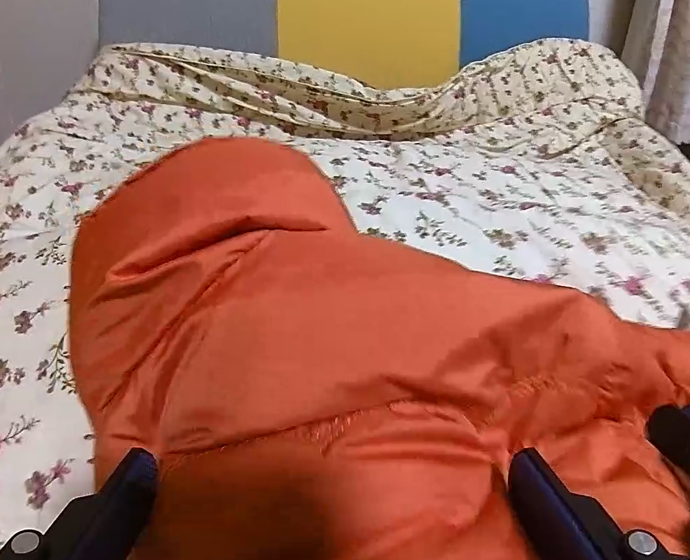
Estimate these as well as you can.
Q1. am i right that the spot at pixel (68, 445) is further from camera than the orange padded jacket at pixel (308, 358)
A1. Yep

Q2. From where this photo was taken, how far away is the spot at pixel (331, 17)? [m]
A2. 0.718 metres

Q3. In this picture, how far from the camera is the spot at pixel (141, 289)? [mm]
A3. 116 millimetres

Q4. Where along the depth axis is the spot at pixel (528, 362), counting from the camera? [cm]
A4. 11.3 centimetres

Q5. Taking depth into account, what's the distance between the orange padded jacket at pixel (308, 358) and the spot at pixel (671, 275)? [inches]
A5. 15.5 inches

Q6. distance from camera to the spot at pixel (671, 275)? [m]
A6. 0.322 metres

